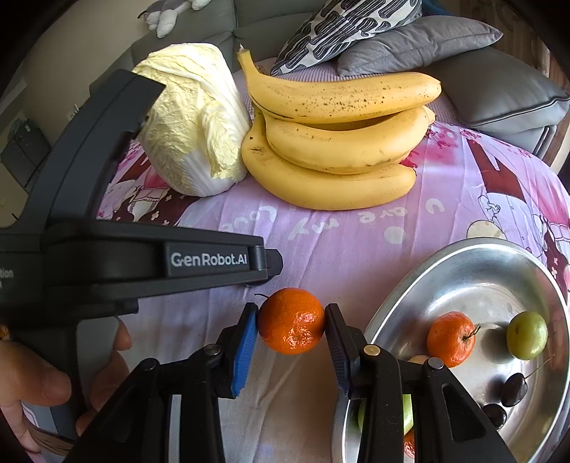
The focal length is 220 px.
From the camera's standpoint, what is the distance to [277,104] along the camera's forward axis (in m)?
0.14

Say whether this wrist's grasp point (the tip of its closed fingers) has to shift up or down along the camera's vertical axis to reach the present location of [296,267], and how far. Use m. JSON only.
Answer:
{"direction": "up", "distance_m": 0.023}

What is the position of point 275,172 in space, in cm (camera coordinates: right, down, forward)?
(-1.2, -7.0, 18.6)

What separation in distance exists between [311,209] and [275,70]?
1.403 ft

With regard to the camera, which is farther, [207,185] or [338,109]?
[207,185]

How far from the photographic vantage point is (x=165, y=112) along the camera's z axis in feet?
0.39

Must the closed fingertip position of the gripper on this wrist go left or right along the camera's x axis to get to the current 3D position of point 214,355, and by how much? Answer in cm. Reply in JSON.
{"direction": "left", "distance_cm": 3.0}

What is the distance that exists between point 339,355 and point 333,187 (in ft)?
0.46

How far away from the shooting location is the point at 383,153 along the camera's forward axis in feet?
0.50

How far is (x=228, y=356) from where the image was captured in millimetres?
77

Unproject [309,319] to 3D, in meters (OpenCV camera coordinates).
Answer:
(0.010, 0.034, 0.107)

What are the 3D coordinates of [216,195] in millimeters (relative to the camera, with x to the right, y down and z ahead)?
(-83, -64, 235)

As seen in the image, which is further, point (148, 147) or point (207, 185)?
point (207, 185)

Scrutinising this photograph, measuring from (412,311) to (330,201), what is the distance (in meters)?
0.11

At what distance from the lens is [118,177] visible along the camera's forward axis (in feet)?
1.10

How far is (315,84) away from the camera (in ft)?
0.45

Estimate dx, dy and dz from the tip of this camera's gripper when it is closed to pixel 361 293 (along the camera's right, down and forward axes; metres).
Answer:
(0.052, -0.005, 0.024)

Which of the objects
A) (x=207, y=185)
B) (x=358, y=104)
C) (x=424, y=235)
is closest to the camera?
(x=358, y=104)

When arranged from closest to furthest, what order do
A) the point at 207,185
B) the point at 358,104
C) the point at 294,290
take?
the point at 294,290 → the point at 358,104 → the point at 207,185

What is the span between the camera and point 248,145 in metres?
0.19

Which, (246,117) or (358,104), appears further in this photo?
(246,117)

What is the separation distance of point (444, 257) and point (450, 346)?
59 millimetres

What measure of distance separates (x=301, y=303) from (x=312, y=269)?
6.4 cm

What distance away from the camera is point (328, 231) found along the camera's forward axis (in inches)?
7.35

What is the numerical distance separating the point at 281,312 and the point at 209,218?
15.1 cm

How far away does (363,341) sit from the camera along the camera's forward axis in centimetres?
8.7

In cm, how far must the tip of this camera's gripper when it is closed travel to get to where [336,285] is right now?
4.8
